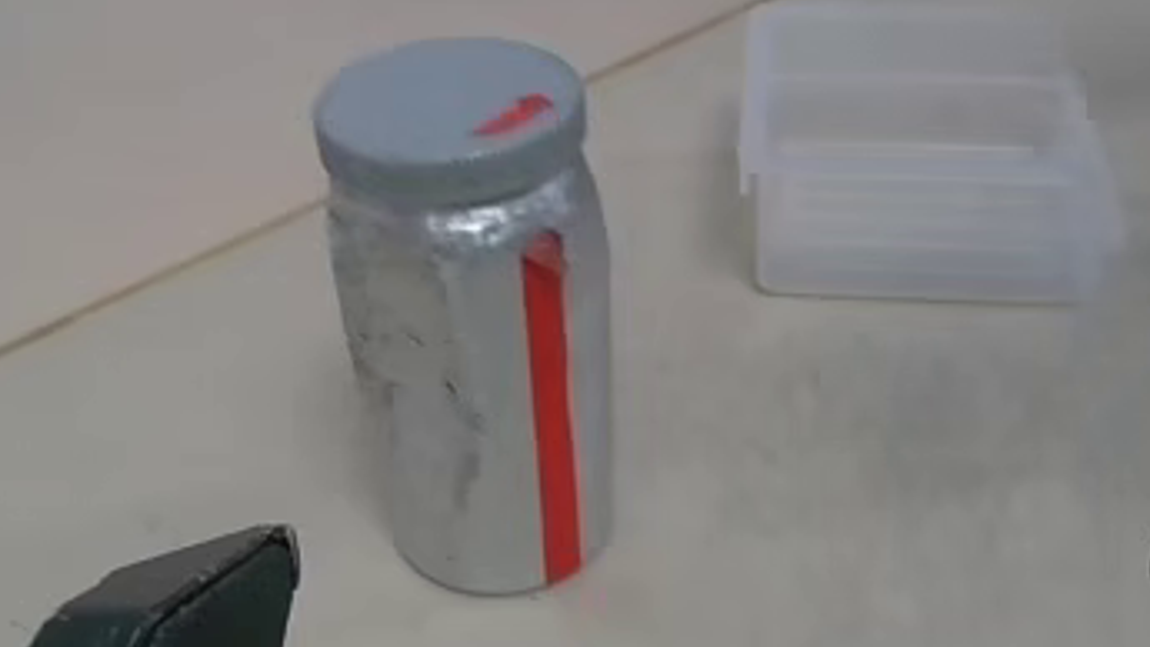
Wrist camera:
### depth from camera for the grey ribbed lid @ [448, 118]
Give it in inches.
Around 8.6 in.

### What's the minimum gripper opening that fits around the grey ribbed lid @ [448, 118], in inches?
Around 1.8 in.

